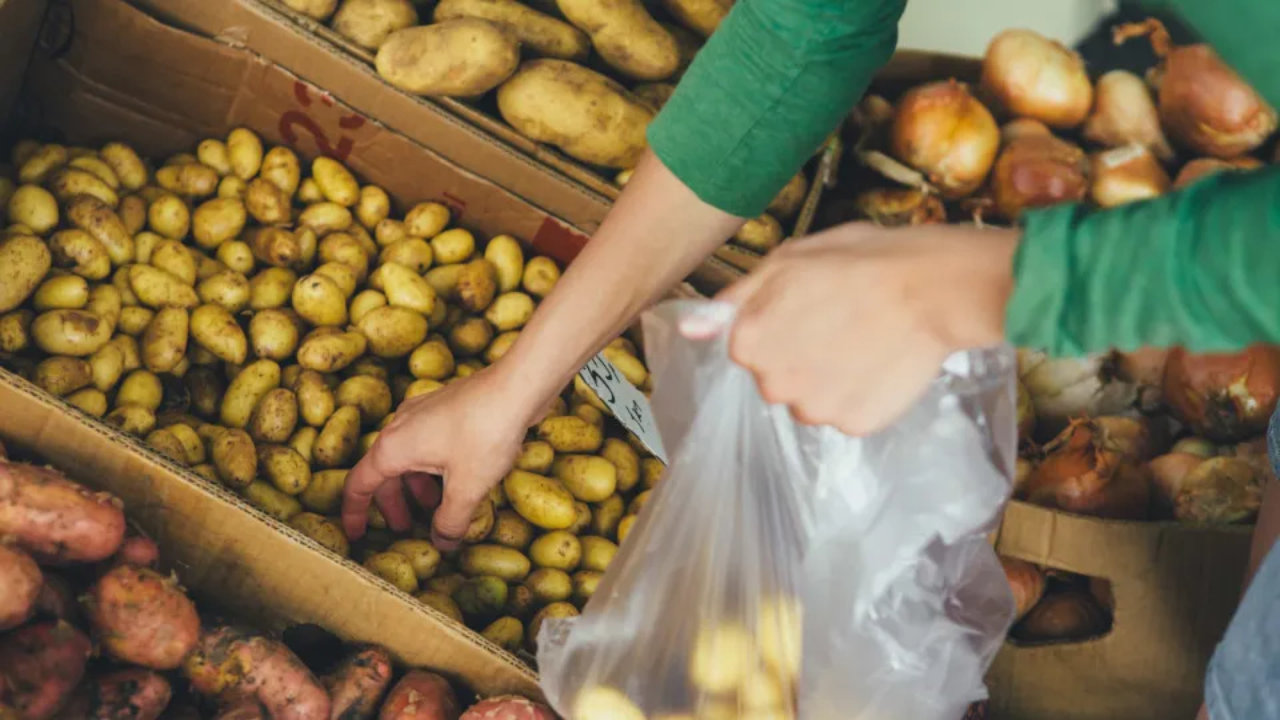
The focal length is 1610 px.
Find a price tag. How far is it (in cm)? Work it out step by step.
Pixel: (624, 402)
Edges: (588, 360), (666, 460)
Size in pixels = sqrt((666 - 588)^2 + (460 - 360)^2) = 127 px
Actual size: about 7.0 cm
Depth = focal length * actual size / size in pixels = 1610 * 7.0 / 127 = 88.7 cm
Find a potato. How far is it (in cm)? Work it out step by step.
Pixel: (576, 112)
Edges: (503, 84), (646, 142)
Size in pixels = sqrt((646 - 503)^2 + (142 - 84)^2) = 154 px
Actual size: about 10.9 cm
Depth = focal length * actual size / size in pixels = 1610 * 10.9 / 154 = 114.0 cm
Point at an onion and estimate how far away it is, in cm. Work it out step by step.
Pixel: (1091, 475)
Edges: (1036, 466), (1150, 486)
Size in pixels = sqrt((1150 - 1036)^2 + (486 - 466)^2) = 116 px
Actual size: about 7.7 cm
Depth = focal length * actual size / size in pixels = 1610 * 7.7 / 116 = 106.9 cm
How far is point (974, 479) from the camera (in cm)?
84.9
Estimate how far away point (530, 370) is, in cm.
83.7
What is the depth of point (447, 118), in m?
1.110
